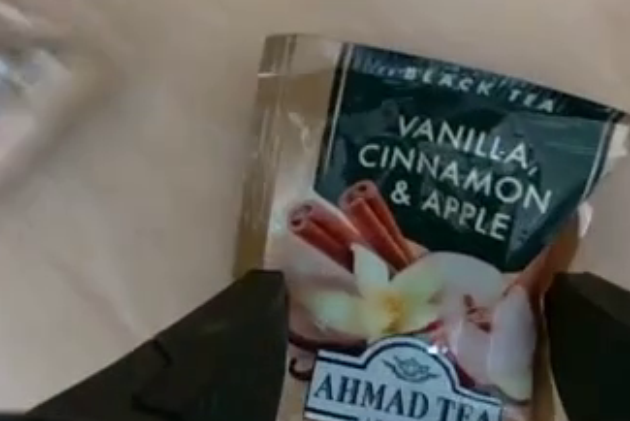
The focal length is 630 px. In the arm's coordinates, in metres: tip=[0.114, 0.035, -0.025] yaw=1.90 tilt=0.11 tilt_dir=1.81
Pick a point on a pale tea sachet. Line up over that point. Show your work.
Pale tea sachet: at (439, 224)
Going straight down, the gripper lands at: (417, 286)
Offset right in the image ~ 0.001 m
Offset up in the image ~ 0.018 m
Image right, in the arm's axes = (cos(yaw), sin(yaw)) = (cos(1.90), sin(1.90)) = (-0.323, 0.946)
Image up, in the arm's axes = (-sin(yaw), cos(yaw)) = (-0.946, -0.323)
Move = offset right * image right + offset up * image up = 0.001 * (-0.323, 0.946) + 0.018 * (-0.946, -0.323) = (-0.017, -0.005) m
Target = tip + move = (0.114, 0.035) + (-0.017, -0.005) = (0.097, 0.030) m
Distance to move = sqrt((-0.017)**2 + (-0.005)**2) = 0.018 m
Already lined up (within 0.02 m)? 0.018 < 0.02, so yes
